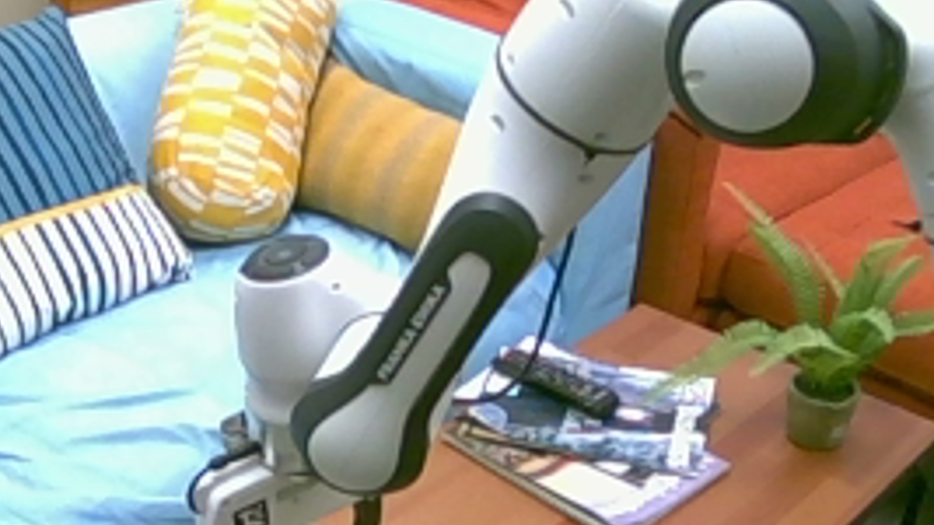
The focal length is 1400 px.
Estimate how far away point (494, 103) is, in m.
0.856
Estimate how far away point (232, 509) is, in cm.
110.4
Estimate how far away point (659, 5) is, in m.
0.778
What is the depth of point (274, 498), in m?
1.129
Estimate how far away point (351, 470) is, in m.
0.960
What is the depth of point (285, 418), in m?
1.066
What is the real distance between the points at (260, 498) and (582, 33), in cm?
47.5
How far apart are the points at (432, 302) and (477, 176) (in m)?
0.084
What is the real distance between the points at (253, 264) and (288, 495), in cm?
20.8
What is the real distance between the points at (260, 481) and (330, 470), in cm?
15.2
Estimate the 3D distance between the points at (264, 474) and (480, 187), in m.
0.344
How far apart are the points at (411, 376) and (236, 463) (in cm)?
23.4
